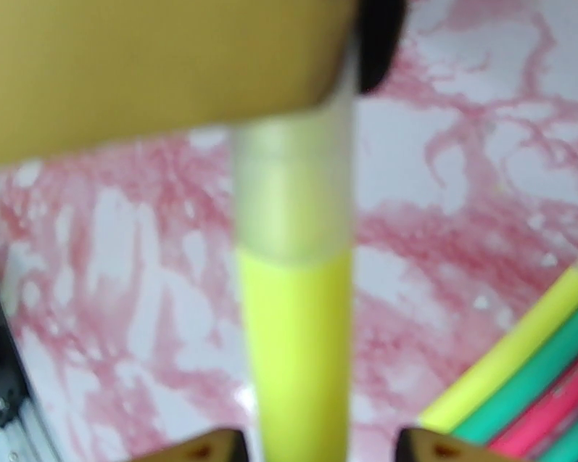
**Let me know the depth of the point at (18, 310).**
Approximately 38.8 cm.

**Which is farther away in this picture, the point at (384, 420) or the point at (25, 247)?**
It's the point at (25, 247).

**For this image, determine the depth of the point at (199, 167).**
Roughly 31.2 cm from the viewpoint.

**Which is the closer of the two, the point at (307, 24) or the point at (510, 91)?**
It's the point at (307, 24).

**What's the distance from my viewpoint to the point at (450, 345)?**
The depth is 20.5 cm.

